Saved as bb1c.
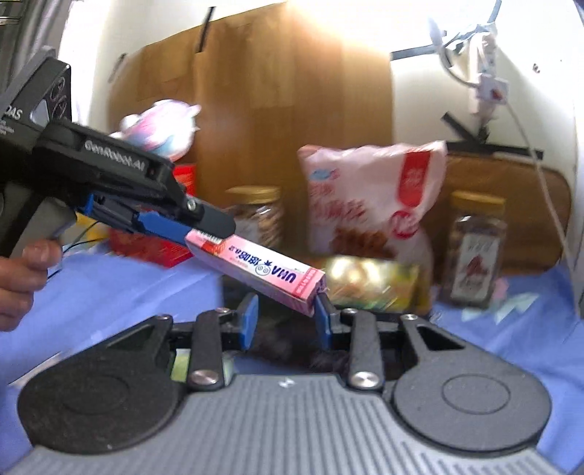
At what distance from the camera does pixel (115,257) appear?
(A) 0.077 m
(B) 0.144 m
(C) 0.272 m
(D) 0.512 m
(D) 0.512 m
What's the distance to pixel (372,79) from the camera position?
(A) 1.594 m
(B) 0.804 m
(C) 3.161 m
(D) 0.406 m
(D) 0.406 m
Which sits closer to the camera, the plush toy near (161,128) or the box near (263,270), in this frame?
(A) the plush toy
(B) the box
(B) the box
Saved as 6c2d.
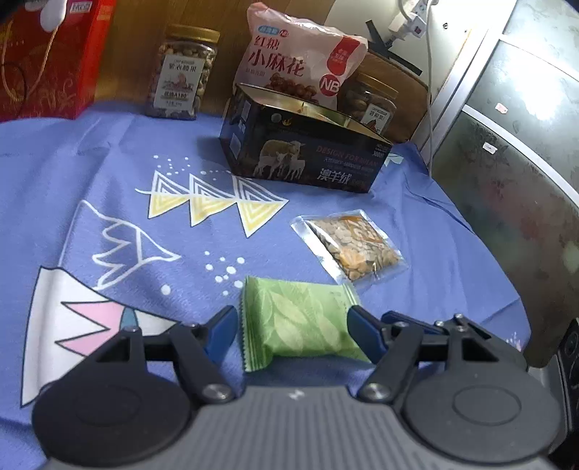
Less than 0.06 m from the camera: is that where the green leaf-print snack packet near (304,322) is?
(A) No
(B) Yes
(A) No
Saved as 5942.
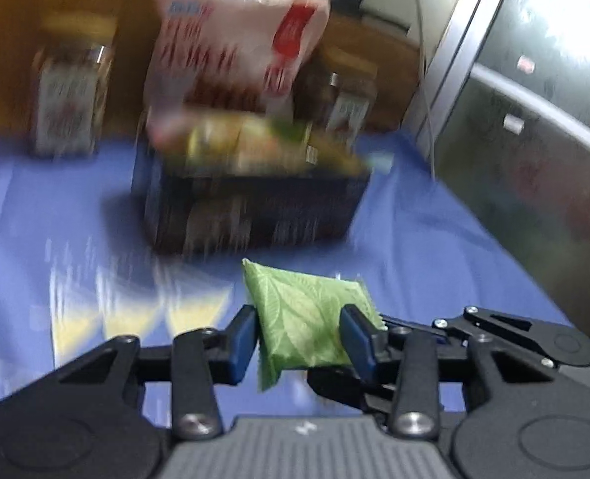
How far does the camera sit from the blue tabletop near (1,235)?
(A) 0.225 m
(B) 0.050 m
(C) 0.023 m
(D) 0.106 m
(A) 0.225 m
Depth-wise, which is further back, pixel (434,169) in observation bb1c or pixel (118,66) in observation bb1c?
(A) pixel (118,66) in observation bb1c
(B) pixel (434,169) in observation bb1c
(A) pixel (118,66) in observation bb1c
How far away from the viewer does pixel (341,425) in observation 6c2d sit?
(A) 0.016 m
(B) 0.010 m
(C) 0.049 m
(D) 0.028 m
(C) 0.049 m
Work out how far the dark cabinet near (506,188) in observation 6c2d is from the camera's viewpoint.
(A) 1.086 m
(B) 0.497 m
(B) 0.497 m
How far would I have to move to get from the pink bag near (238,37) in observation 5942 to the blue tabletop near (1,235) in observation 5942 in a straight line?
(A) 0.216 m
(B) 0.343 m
(B) 0.343 m
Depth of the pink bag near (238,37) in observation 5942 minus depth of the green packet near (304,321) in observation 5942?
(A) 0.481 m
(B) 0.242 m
(B) 0.242 m
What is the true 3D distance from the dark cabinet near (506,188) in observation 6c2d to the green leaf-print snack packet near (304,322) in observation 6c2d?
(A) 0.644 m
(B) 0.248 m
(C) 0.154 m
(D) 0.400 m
(A) 0.644 m
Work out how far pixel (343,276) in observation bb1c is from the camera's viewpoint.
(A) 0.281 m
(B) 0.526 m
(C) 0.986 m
(A) 0.281 m
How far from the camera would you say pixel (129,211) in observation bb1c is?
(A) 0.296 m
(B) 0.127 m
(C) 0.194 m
(C) 0.194 m
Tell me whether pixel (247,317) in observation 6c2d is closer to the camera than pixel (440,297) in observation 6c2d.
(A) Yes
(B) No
(A) Yes
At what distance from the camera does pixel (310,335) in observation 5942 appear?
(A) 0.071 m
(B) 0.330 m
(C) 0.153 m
(C) 0.153 m
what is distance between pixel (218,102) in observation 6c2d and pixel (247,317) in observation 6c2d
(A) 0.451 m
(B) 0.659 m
(A) 0.451 m
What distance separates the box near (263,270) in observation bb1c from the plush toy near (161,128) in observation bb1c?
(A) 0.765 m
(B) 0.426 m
(B) 0.426 m
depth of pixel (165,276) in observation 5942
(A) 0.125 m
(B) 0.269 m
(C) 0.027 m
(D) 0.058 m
(B) 0.269 m
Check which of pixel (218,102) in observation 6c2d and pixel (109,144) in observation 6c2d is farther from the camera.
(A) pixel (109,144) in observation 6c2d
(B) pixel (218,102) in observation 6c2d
(B) pixel (218,102) in observation 6c2d
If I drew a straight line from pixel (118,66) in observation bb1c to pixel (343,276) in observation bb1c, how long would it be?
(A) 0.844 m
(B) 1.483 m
(A) 0.844 m
